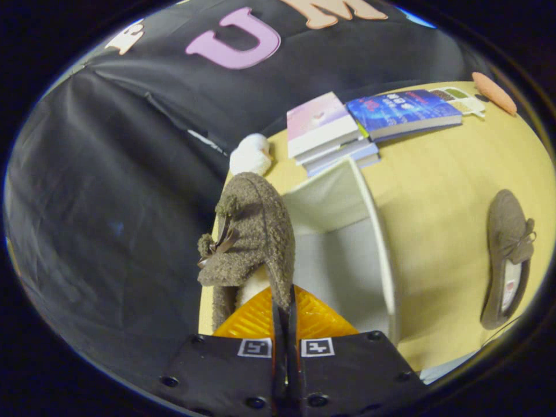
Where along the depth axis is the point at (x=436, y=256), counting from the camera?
19.1 cm
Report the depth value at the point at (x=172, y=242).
64.6 cm
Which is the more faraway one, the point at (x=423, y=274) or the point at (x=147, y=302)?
the point at (x=147, y=302)
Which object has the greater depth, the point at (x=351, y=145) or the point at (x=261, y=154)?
the point at (x=261, y=154)
